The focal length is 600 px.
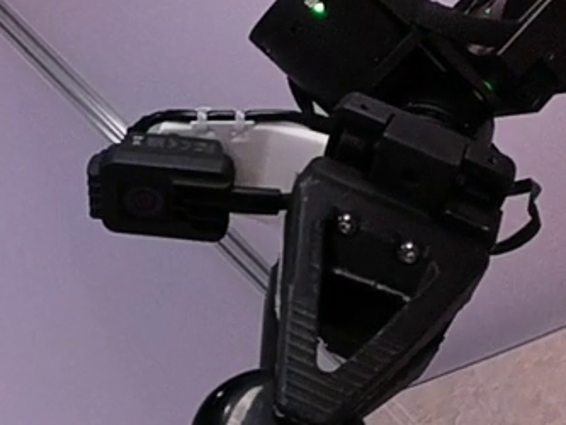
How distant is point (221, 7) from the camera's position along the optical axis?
2.437 feet

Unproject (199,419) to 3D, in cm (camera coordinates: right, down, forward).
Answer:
(-2.2, 5.5, 15.2)

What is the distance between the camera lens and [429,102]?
26.2cm

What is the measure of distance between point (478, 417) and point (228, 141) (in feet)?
1.920

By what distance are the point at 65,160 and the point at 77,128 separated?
0.069m

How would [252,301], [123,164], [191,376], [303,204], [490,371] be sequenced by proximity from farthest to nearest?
[252,301], [191,376], [490,371], [123,164], [303,204]

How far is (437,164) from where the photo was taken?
7.10 inches

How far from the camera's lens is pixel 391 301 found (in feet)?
0.618

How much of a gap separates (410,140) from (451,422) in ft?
2.048

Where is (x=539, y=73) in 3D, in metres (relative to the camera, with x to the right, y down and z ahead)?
(0.114, -0.063, 0.248)

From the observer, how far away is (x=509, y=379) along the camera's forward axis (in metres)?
0.687

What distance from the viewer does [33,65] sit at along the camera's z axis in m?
0.903

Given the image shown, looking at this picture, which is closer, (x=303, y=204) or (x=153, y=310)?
(x=303, y=204)

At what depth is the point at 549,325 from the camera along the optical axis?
0.771 m

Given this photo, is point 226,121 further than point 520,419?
No

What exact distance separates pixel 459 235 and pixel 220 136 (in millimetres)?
96

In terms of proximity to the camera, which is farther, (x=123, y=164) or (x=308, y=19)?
(x=308, y=19)

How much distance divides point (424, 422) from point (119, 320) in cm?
43.8

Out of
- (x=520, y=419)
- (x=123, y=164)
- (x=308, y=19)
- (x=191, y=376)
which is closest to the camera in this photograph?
(x=123, y=164)

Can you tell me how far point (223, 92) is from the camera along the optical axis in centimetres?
81.7

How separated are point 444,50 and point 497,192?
0.300 feet

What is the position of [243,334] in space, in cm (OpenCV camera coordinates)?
(-6.0, 18.6, 90.8)

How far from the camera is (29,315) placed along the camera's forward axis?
0.719 metres
